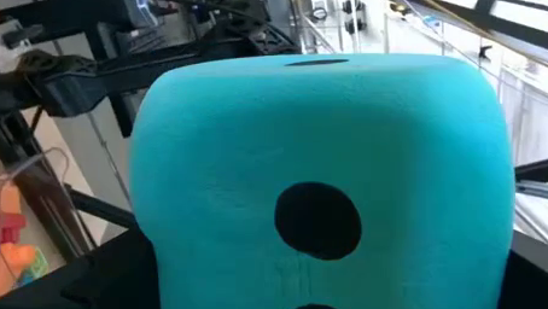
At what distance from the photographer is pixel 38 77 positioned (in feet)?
1.708

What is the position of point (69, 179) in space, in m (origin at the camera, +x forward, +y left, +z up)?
(0.730, 0.382, -0.046)

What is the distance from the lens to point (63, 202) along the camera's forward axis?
0.631 m

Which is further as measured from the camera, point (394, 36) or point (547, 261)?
point (394, 36)

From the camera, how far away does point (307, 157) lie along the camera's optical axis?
6.8 centimetres

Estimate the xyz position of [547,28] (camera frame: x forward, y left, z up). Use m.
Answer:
(1.578, -1.125, 0.519)

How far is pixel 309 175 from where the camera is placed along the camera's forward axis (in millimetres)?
69

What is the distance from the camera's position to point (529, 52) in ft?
5.424

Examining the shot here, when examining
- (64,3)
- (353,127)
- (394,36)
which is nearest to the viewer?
(353,127)

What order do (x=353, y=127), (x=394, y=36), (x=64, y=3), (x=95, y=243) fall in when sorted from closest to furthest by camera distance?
(x=353, y=127) → (x=95, y=243) → (x=64, y=3) → (x=394, y=36)

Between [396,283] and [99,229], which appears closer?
[396,283]

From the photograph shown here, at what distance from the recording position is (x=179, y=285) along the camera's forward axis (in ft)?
0.252

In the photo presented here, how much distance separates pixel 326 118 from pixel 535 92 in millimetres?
3307

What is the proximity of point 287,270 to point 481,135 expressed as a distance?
0.135 ft

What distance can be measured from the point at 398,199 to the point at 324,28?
5.291 m

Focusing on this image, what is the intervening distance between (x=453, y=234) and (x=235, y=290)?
0.134ft

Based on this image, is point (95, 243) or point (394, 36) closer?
point (95, 243)

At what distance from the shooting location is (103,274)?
0.067 metres

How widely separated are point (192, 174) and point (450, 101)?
0.046m

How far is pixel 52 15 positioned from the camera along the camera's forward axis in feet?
2.944

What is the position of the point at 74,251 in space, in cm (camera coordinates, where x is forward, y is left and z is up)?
(67.0, 34.2, -16.6)

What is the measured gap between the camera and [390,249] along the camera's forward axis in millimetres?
69
